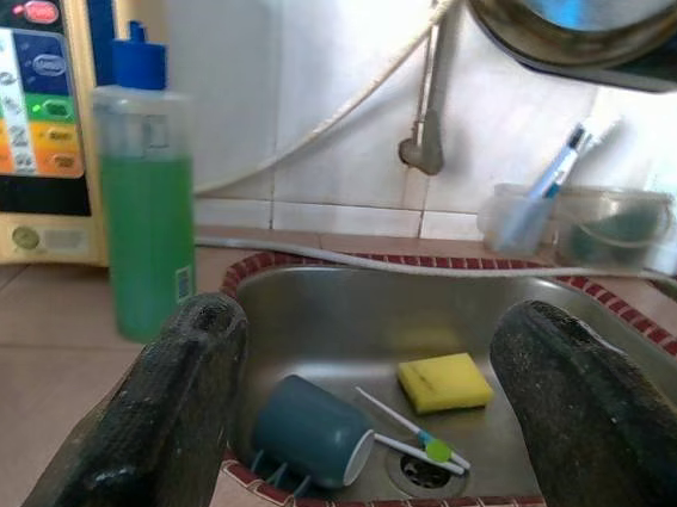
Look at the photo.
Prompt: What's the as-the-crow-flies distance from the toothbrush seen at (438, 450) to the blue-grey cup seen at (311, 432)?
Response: Around 150 mm

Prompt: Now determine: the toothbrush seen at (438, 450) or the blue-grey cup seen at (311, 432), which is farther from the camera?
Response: The toothbrush

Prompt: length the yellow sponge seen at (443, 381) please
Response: Around 99 mm

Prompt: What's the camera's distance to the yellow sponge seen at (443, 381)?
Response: Around 562 mm

